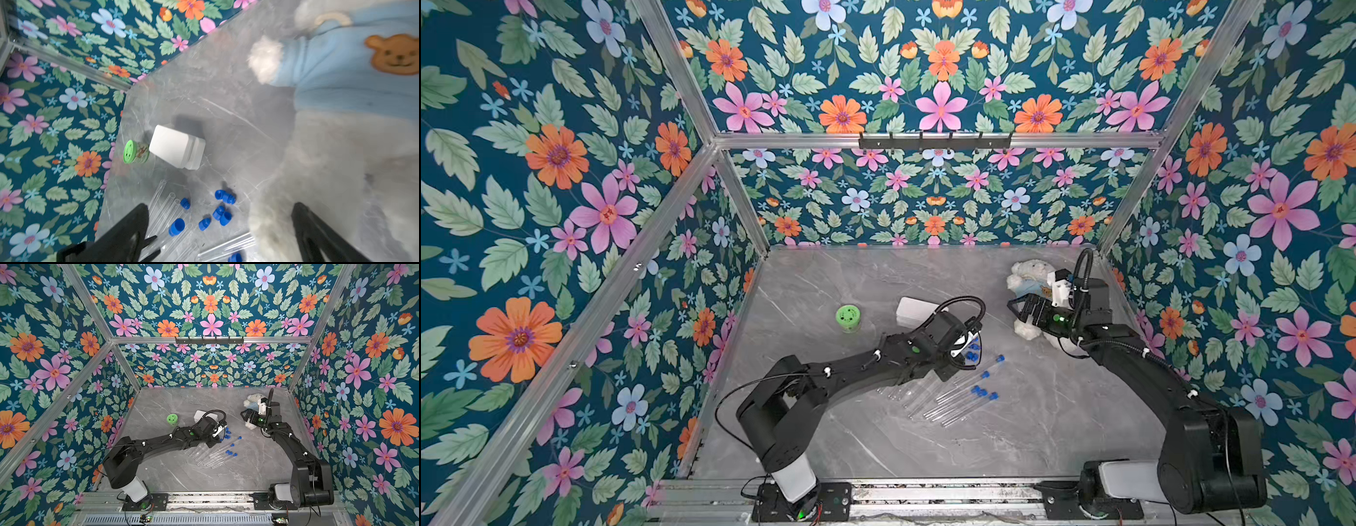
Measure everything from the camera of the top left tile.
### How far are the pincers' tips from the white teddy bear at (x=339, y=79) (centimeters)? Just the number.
15.4

